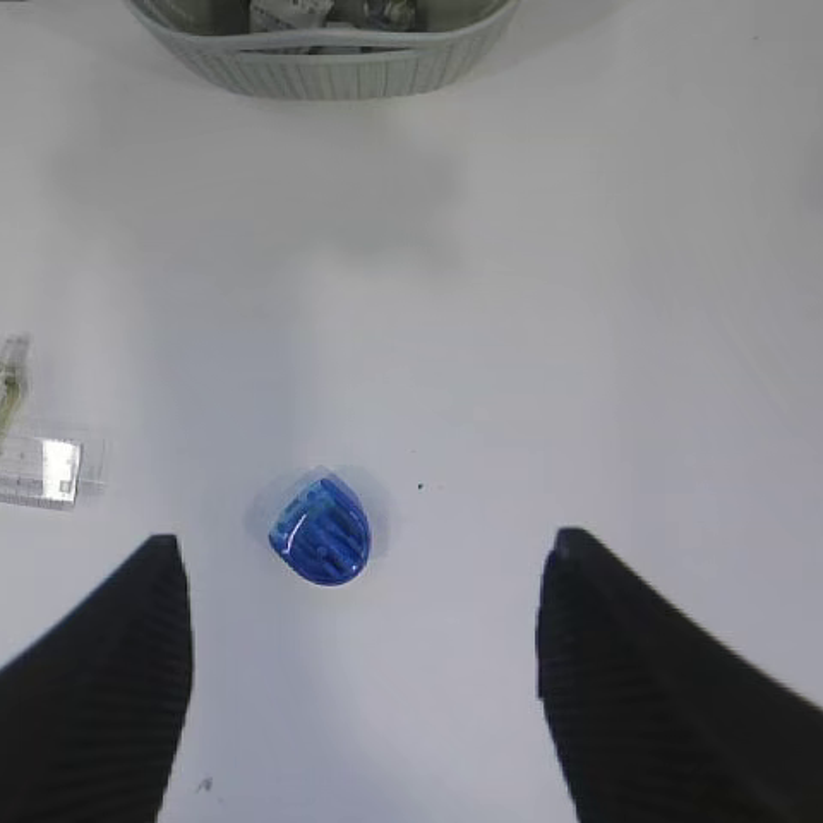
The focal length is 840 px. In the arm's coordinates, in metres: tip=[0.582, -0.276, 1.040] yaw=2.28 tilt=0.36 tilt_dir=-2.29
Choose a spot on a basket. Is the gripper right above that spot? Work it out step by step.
Basket: pixel (400, 64)
Going straight down, the gripper lands at: (378, 399)
Gap right in the image ≈ 0.009 m
Gap up in the image ≈ 0.124 m
Image right, in the arm's axes = (cos(yaw), sin(yaw)) = (cos(2.28), sin(2.28)) = (-0.651, 0.759)
Image up, in the arm's axes = (-sin(yaw), cos(yaw)) = (-0.759, -0.651)
Move = gap right * image right + gap up * image up = 0.009 * (-0.651, 0.759) + 0.124 * (-0.759, -0.651) = (-0.100, -0.074) m
Target = tip + move = (0.582, -0.276) + (-0.100, -0.074) = (0.482, -0.350) m
Distance to move = sqrt((-0.100)^2 + (-0.074)^2) = 0.124 m
Lined up (within 0.02 m)? 0.124 >= 0.02, so no
